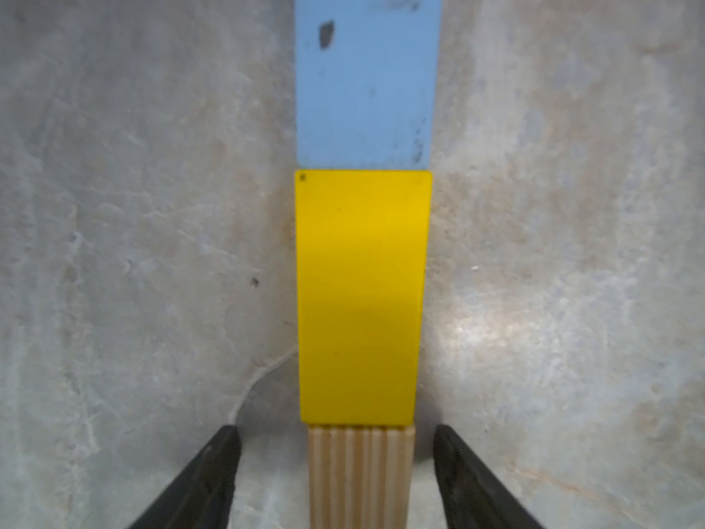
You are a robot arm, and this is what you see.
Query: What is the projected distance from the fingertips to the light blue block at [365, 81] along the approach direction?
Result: 7 millimetres
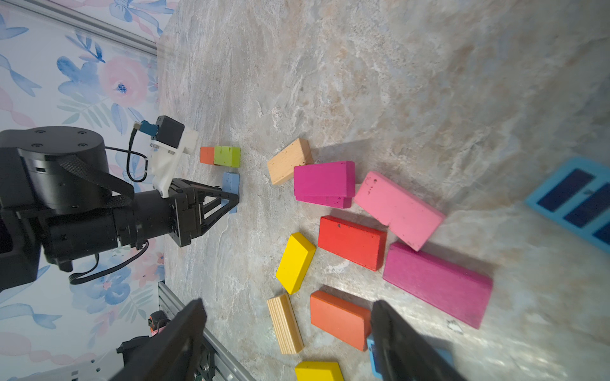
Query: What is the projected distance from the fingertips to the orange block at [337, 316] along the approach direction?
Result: 71 millimetres
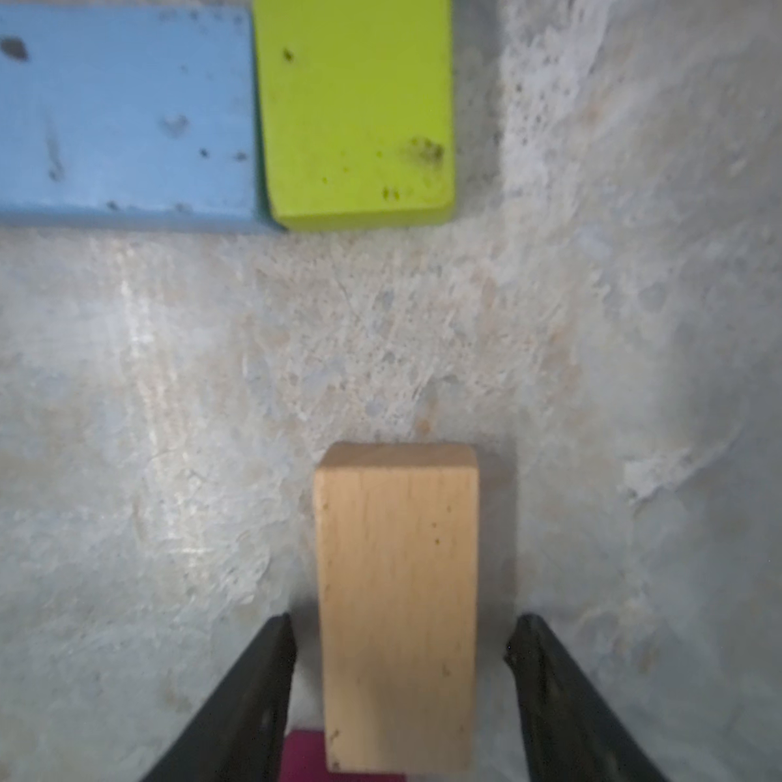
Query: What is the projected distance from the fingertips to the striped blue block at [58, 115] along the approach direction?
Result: 18 millimetres
